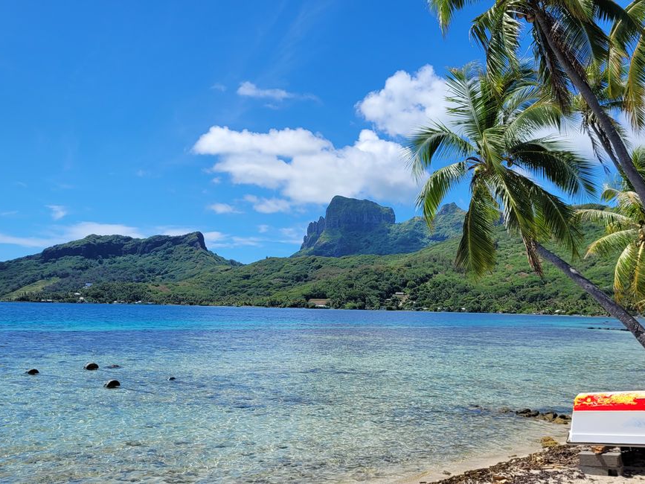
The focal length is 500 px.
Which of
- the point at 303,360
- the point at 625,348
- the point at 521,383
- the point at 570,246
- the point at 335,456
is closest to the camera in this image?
the point at 335,456

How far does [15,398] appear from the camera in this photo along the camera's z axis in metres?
15.7

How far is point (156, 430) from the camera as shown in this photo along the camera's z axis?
40.9ft

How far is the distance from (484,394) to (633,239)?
721cm

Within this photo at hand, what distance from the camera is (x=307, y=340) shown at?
44.4 meters

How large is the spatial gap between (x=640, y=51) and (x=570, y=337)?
51924mm

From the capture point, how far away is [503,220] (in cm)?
1308

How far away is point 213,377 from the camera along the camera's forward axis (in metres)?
21.7

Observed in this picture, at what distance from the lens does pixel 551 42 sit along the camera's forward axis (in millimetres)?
10694

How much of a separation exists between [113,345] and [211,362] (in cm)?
1391

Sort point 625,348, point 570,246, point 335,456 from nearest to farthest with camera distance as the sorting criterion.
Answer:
point 335,456 → point 570,246 → point 625,348

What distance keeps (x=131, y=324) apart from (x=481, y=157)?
6255 cm

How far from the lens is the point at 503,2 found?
36.8 feet

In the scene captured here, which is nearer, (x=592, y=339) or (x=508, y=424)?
(x=508, y=424)

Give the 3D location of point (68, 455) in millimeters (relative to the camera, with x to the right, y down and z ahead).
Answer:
(-5326, 4478, 10106)

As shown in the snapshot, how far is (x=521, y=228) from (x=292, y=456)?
725cm

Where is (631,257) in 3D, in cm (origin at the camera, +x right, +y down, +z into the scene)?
(959, 48, 1653)

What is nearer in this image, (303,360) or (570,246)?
(570,246)

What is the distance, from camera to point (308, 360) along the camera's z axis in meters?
29.5

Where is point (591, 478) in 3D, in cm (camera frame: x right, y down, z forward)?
(396, 351, 783)

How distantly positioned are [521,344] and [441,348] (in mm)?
11128

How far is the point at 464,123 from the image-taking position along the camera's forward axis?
13.7 metres

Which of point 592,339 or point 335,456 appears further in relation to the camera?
point 592,339
